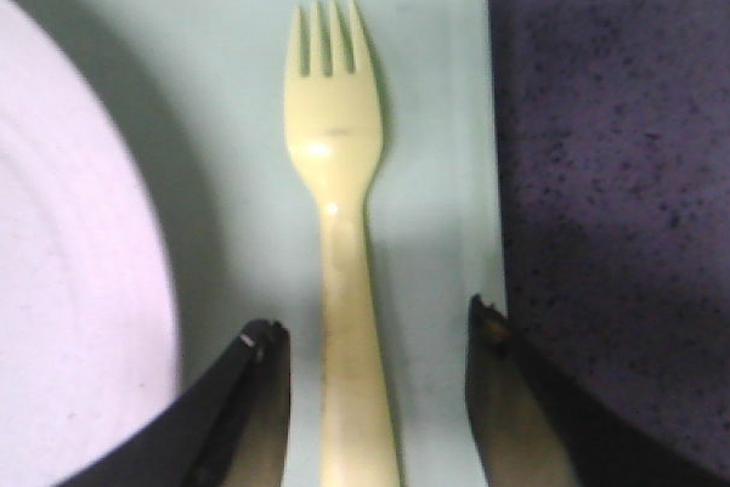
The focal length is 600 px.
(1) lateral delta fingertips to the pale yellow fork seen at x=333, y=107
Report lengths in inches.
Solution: Left 0.5 in.
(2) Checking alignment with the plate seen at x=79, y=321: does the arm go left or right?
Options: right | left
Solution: left
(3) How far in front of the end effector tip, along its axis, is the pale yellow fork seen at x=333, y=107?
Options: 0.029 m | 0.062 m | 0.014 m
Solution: 0.062 m
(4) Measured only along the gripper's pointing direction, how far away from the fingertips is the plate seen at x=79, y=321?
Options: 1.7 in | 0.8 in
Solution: 1.7 in
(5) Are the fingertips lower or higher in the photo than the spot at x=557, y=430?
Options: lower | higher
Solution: higher
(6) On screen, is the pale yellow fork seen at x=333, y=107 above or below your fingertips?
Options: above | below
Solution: above
